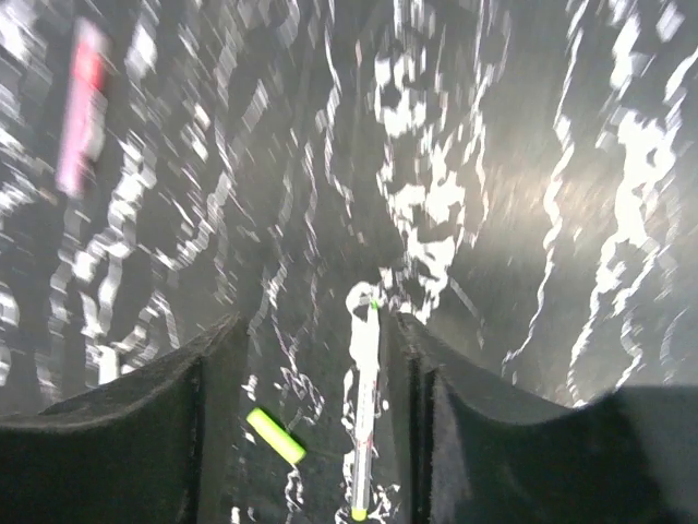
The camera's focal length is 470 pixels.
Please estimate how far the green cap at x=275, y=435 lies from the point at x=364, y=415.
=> About 60 mm
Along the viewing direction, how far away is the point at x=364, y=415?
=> About 290 mm
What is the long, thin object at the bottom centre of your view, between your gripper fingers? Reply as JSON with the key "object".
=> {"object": "pen"}
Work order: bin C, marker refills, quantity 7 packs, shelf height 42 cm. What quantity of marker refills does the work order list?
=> The work order lists 7 packs of marker refills.
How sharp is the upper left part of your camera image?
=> Blurry and out of focus
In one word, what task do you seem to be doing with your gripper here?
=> Grasping
